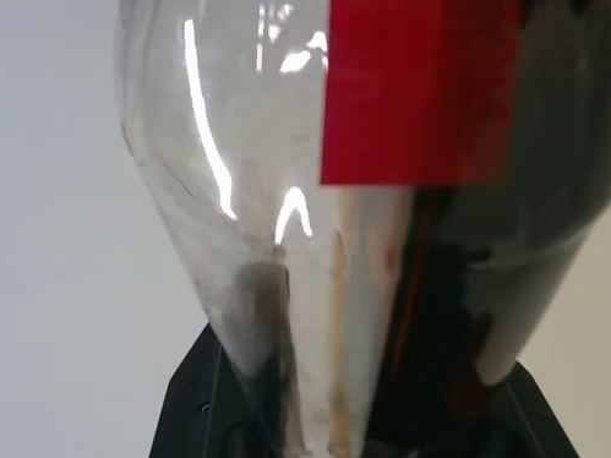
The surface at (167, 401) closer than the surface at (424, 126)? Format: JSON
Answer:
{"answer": true}
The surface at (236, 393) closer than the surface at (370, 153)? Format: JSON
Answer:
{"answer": true}
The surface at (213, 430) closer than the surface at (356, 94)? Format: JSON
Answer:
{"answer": true}
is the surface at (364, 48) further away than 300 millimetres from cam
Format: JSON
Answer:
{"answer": false}
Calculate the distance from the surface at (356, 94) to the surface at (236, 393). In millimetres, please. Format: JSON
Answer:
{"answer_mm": 90}
